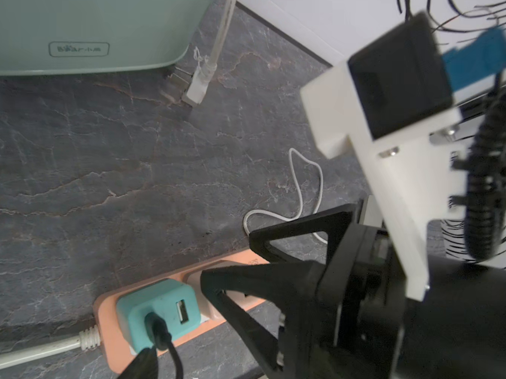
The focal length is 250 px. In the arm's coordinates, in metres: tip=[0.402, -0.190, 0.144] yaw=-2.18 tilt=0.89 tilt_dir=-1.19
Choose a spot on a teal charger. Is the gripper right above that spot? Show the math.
Teal charger: pixel (167, 298)
Where the gripper would land: (170, 329)
Offset right in the image ≈ 0.002 m
Offset up in the image ≈ 0.016 m
Image right, in the arm's axes = (cos(yaw), sin(yaw)) = (cos(-2.18), sin(-2.18)) = (-0.572, -0.820)
Image up, in the arm's axes = (-sin(yaw), cos(yaw)) = (0.820, -0.572)
Move = offset right * image right + offset up * image up = 0.002 * (-0.572, -0.820) + 0.016 * (0.820, -0.572) = (0.012, -0.011) m
Target = tip + move = (0.402, -0.190) + (0.012, -0.011) = (0.414, -0.201) m
Distance to move = sqrt(0.012^2 + (-0.011)^2) = 0.016 m
Lined up (within 0.02 m)? 0.016 < 0.02, so yes
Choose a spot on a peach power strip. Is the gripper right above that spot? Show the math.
Peach power strip: pixel (117, 352)
Where the gripper would land: (170, 329)
Offset right in the image ≈ -0.019 m
Offset up in the image ≈ -0.018 m
Image right, in the arm's axes = (cos(yaw), sin(yaw)) = (cos(-2.18), sin(-2.18)) = (-0.572, -0.820)
Image up, in the arm's axes = (-sin(yaw), cos(yaw)) = (0.820, -0.572)
Move = offset right * image right + offset up * image up = -0.019 * (-0.572, -0.820) + (-0.018) * (0.820, -0.572) = (-0.004, 0.026) m
Target = tip + move = (0.402, -0.190) + (-0.004, 0.026) = (0.398, -0.164) m
Distance to move = sqrt((-0.004)^2 + 0.026^2) = 0.026 m
Lined up (within 0.02 m)? 0.026 >= 0.02, so no
